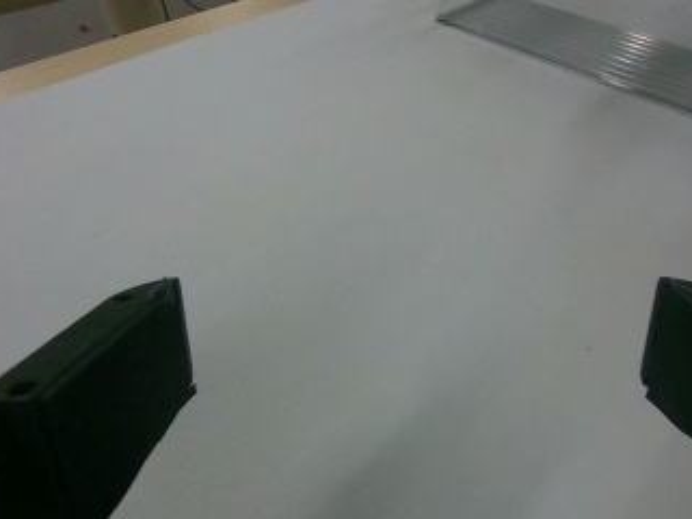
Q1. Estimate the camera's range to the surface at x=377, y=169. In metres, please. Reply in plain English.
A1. 0.258 metres, roughly.

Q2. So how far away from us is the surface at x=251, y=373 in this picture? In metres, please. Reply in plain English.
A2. I'd estimate 0.177 metres.

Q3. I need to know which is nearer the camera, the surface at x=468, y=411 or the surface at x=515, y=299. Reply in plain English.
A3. I'd say the surface at x=468, y=411.

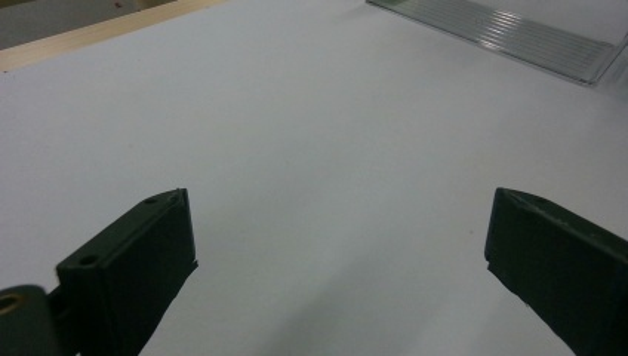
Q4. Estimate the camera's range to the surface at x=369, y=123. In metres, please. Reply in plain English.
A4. 0.243 metres, roughly.

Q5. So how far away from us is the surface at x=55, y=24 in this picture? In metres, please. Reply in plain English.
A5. I'd estimate 1.604 metres.

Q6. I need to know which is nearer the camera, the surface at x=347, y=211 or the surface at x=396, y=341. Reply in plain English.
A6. I'd say the surface at x=396, y=341.

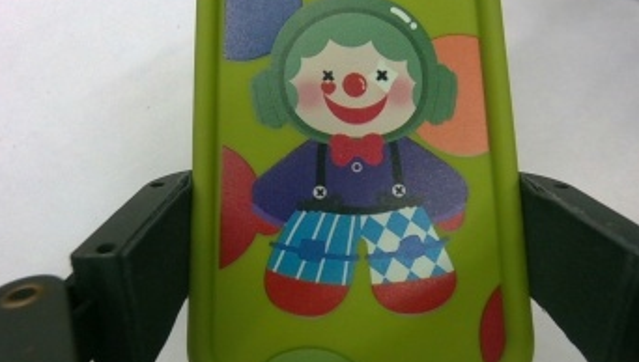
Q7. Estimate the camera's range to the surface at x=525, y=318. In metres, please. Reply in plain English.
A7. 0.084 metres, roughly.

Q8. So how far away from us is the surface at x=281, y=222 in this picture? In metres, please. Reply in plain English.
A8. I'd estimate 0.085 metres.

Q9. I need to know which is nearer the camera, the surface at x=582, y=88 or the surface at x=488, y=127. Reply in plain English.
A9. I'd say the surface at x=488, y=127.

